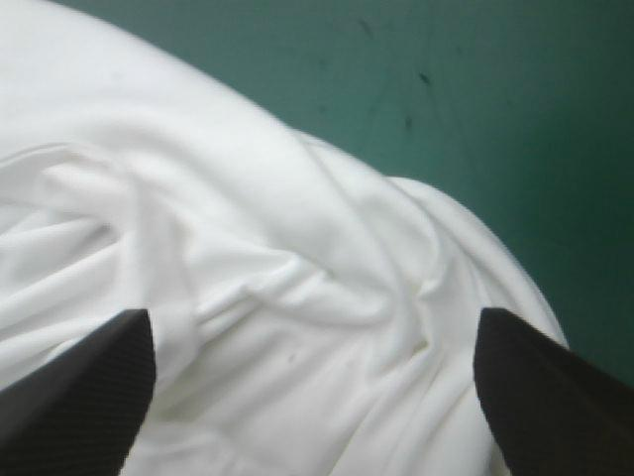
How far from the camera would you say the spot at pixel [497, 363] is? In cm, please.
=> 10.7 centimeters
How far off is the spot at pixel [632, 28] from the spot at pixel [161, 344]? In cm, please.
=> 23.8 centimeters
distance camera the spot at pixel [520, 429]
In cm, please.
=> 9.8 centimeters
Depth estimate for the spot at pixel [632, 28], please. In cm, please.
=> 21.6 centimeters
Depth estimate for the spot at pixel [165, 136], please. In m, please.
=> 0.211 meters
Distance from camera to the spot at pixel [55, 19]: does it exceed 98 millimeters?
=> yes
